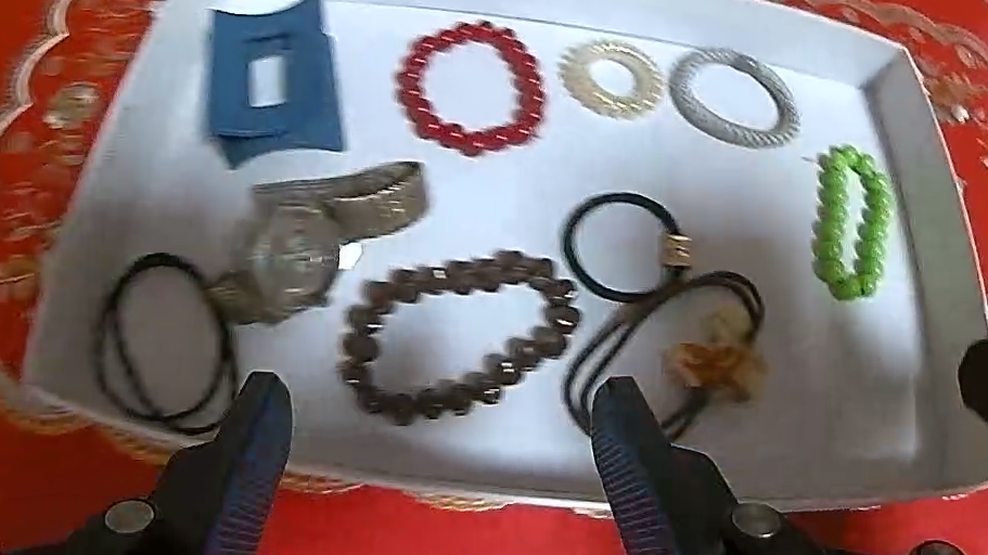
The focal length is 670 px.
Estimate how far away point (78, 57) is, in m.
0.281
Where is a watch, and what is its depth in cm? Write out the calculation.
Pixel: (298, 231)
Opposite edges: (307, 180), (327, 295)
Apparent span = √((327 − 307)² + (295 − 180)²) = 117 px
Actual span ≈ 4.1 cm
Distance from the camera = focal length × actual span ÷ apparent span = 670 × 4.1 ÷ 117 = 23.5 cm
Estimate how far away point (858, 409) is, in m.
0.211
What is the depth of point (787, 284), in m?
0.235
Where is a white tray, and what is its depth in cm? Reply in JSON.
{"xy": [859, 416], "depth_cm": 21.0}
